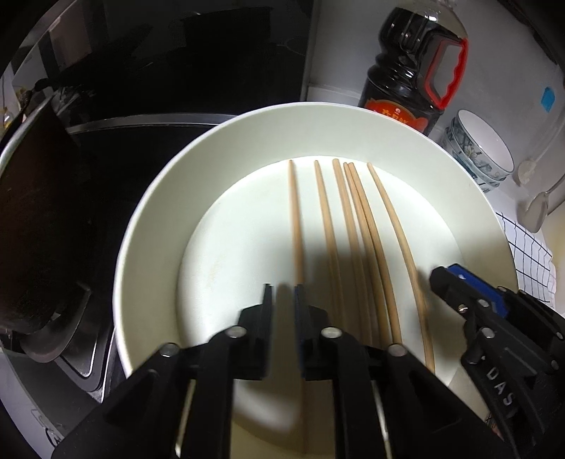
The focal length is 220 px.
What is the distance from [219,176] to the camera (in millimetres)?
164

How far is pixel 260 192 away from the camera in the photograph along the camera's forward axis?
0.600 feet

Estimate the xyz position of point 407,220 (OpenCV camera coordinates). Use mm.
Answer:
(120, -15, 184)

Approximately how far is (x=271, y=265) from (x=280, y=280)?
1.3cm

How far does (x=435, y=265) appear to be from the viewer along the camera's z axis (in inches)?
6.50

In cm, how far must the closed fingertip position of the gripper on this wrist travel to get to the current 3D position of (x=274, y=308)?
2.0

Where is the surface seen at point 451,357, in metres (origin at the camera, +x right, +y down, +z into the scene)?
(0.149, 0.108, 0.126)

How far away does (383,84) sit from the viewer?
0.168 m

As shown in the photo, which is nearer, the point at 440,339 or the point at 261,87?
the point at 440,339

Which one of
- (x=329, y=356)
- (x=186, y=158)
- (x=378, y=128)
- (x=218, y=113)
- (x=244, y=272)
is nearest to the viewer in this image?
(x=329, y=356)

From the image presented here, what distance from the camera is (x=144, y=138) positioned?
25.4 cm

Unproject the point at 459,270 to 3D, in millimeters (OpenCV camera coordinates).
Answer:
(124, 24, 114)

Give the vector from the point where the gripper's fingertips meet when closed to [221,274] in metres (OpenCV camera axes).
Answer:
(-0.043, -0.007, 0.019)

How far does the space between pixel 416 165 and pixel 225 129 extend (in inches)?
7.12

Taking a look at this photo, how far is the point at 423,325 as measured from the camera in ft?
0.453

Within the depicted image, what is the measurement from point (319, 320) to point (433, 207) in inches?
7.47

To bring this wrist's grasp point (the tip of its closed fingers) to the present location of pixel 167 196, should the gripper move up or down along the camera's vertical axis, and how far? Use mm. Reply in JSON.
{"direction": "up", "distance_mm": 60}

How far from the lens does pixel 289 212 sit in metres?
0.177

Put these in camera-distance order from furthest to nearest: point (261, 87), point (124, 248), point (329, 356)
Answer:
point (261, 87) → point (124, 248) → point (329, 356)

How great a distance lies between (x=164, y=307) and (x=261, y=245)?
0.084 meters

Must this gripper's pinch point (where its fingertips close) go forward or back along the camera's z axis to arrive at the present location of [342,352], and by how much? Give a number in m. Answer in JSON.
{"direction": "back", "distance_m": 0.065}

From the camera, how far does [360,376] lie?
0.054m

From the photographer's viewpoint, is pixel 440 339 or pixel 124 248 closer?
pixel 124 248

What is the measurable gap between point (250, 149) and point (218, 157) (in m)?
0.032

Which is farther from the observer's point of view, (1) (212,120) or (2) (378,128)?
(1) (212,120)

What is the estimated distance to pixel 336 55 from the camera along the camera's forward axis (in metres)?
0.221

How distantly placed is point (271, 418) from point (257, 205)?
163 mm
